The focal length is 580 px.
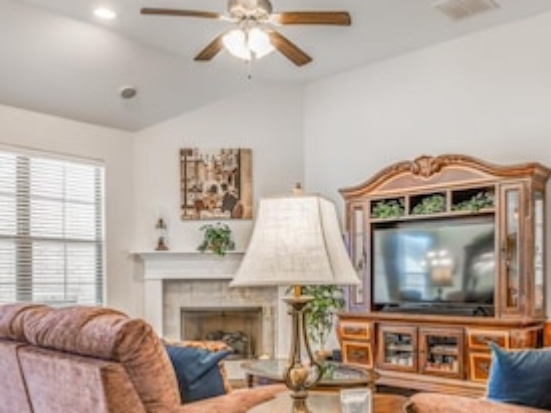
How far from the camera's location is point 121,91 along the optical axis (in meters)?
6.16

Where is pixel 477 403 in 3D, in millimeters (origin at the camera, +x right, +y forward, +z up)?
(788, 2101, -767)

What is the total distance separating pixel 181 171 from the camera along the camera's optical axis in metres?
6.73

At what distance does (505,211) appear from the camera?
4.60 m

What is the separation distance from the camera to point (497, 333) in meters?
4.40

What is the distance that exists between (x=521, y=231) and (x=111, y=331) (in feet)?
11.5

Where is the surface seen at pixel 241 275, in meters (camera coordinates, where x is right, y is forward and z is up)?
(-0.11, 1.95, -0.24)

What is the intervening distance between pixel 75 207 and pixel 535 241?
458cm

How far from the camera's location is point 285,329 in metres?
6.42

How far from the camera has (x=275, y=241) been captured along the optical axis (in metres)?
1.96

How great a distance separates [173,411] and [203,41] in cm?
427

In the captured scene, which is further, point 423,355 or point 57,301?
point 57,301

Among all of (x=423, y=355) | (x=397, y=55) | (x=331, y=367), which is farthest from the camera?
(x=397, y=55)

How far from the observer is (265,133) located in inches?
269

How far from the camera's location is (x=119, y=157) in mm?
6686

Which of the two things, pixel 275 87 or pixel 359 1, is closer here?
pixel 359 1

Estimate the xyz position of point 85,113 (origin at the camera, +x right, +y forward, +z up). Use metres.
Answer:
(-1.90, 6.32, 0.89)

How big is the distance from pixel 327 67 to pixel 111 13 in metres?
2.29

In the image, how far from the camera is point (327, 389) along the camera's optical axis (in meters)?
2.90

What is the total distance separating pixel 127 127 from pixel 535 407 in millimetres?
5561

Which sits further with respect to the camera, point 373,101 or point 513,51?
point 373,101

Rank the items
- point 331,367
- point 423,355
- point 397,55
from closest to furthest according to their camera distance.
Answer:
point 331,367
point 423,355
point 397,55

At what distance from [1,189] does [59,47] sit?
1468 mm
